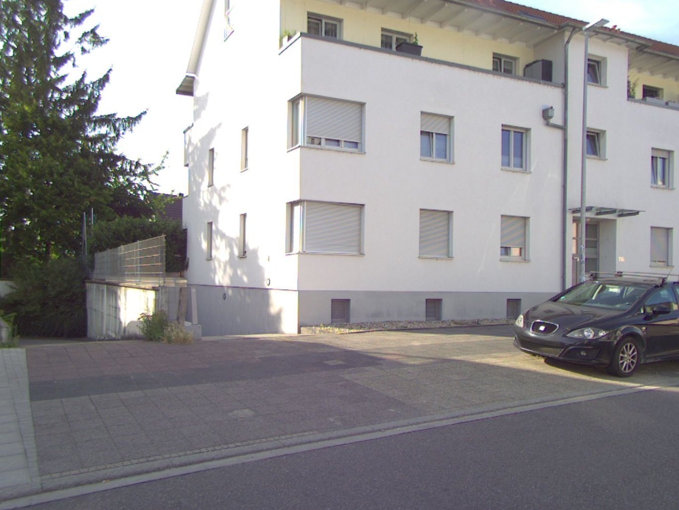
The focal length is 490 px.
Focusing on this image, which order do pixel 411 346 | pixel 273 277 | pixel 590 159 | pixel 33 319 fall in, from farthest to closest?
pixel 33 319
pixel 590 159
pixel 273 277
pixel 411 346

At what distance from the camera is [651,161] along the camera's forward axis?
64.0 ft

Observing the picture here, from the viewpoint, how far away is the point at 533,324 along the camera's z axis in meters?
8.37

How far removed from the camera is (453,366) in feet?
25.6

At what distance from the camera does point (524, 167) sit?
54.6 ft

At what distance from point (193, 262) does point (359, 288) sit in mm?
8871

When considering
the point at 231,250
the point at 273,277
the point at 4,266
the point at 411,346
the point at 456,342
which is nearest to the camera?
the point at 411,346

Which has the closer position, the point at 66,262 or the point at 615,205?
the point at 615,205

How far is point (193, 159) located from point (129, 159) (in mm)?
9687

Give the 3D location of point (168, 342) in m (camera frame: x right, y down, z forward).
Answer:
(-3.14, 1.54, 8.64)

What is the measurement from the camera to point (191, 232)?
19996 millimetres

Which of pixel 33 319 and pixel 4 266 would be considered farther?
pixel 4 266

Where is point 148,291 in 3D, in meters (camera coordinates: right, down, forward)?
(-4.44, 0.80, 10.92)

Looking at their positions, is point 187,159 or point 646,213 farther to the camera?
point 187,159

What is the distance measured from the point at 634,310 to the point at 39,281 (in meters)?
22.0

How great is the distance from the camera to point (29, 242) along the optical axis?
2190 centimetres

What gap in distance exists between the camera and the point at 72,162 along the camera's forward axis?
23.2m

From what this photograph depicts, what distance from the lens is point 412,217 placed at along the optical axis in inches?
572

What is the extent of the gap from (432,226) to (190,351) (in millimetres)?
9087

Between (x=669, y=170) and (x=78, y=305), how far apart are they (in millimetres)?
24153

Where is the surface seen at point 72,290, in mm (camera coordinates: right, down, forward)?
(-11948, 1506, 20740)

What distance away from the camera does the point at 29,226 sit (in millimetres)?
21443

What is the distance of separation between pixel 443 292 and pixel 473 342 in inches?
195
